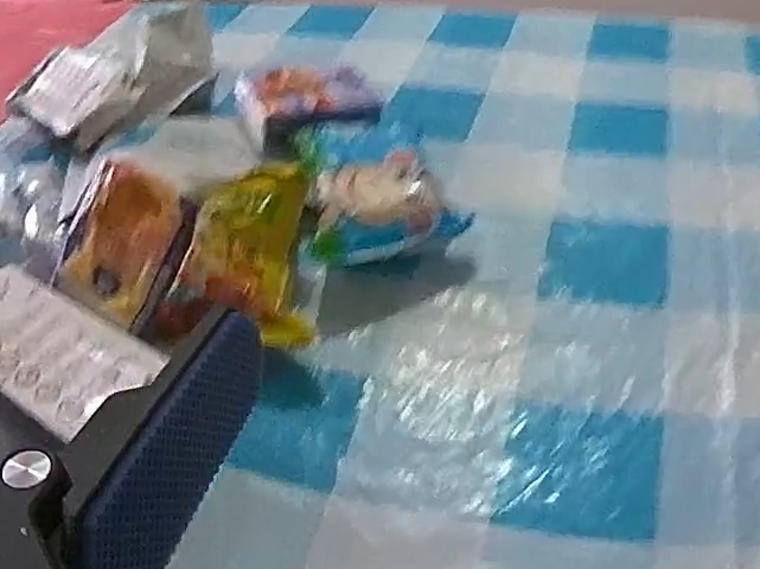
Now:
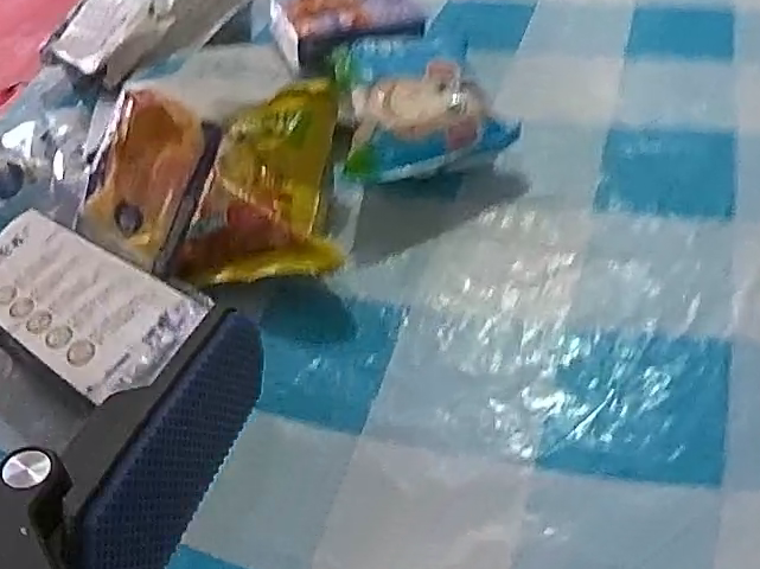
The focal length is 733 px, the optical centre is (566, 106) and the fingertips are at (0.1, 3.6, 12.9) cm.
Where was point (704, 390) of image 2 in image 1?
[638, 459]
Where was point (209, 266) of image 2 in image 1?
[184, 332]
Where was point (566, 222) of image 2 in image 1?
[513, 306]
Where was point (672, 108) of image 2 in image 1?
[610, 201]
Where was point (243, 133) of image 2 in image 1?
[217, 209]
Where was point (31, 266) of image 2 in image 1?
[13, 321]
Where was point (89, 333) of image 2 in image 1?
[77, 391]
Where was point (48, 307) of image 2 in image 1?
[34, 363]
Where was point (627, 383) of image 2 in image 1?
[570, 451]
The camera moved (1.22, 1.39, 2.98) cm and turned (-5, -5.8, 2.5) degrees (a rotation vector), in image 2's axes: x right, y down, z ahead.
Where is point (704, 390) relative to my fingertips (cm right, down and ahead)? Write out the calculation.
Match in image 1: (638, 459)
Lens distortion: large, but it mostly cancels out here
Corrected for the turn = (638, 459) rotated by (5, 5.8, -2.5) degrees = (724, 383)
Shift in x = 724 - 704 = 20 px
Pixels from centre = 724 - 566 = 158 px
Depth = (focal length × move right - pixels from centre × move ahead) / shift = (733 × 1.22 - 158 × 2.98) / 20 = (894.26 - 470.84) / 20 = 423.42 / 20 = 21.2 cm
Right of the camera ≈ 4.3 cm
Down from the camera ≈ 8.8 cm
From the fingertips = (right, down, depth) - fingertips = (4.3, 8.8, 21.2) - (0.1, 3.6, 12.9) = (4.2, 5.2, 8.3) cm
Is that point where the fingertips would close? no
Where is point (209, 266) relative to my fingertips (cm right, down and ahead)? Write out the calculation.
Match in image 1: (184, 332)
Lens distortion: too large to triangulate
Depth by eye ≈ 25.4 cm
Right of the camera ≈ -13.8 cm
Down from the camera ≈ 6.2 cm
From the fingertips = (right, down, depth) - fingertips = (-13.8, 6.2, 25.4) - (0.1, 3.6, 12.9) = (-13.9, 2.6, 12.5) cm
Is that point where the fingertips would close? no
